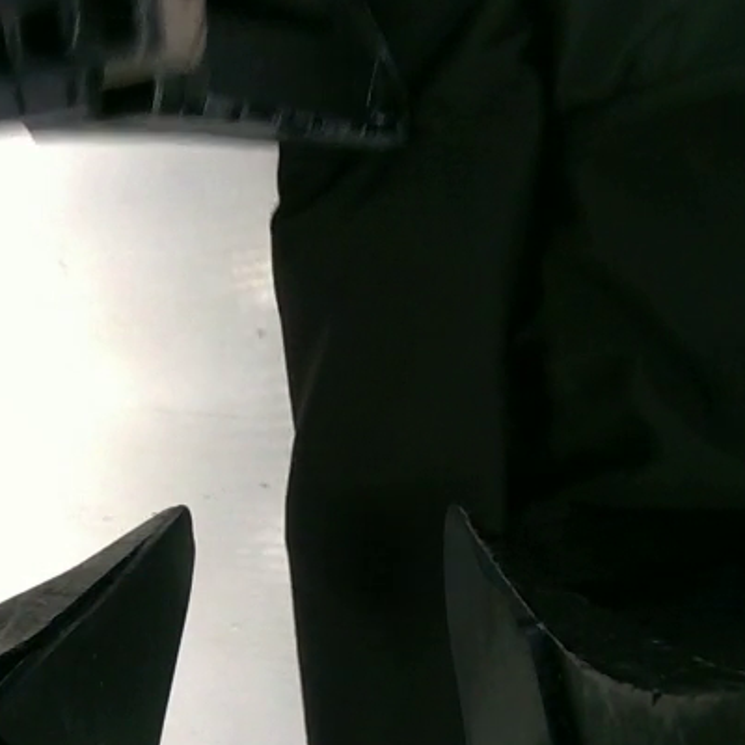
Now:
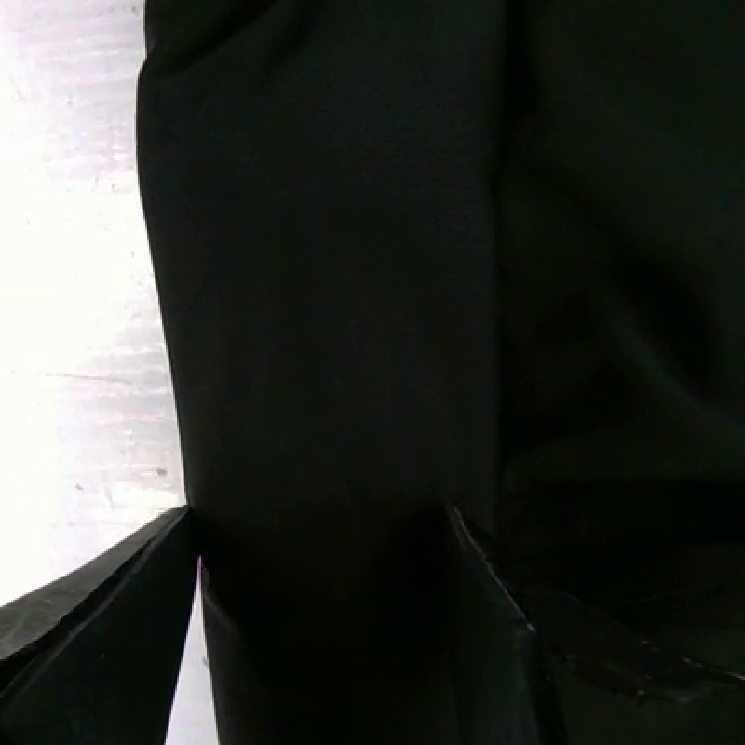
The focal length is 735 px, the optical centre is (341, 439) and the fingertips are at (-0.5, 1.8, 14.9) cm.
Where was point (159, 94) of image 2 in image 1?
[285, 229]
